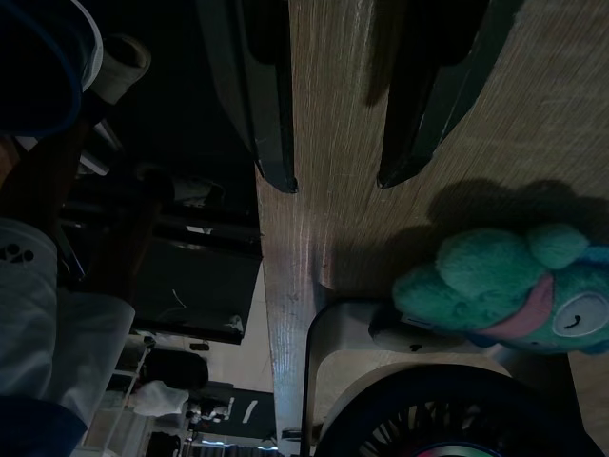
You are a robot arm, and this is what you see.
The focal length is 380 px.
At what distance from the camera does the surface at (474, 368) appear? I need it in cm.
18.0 cm or so.
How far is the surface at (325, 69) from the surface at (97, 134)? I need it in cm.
~104.6 cm
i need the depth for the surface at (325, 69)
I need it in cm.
Approximately 12.1 cm.
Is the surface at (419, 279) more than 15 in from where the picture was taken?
No.
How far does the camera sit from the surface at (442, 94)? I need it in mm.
Maybe 71 mm.
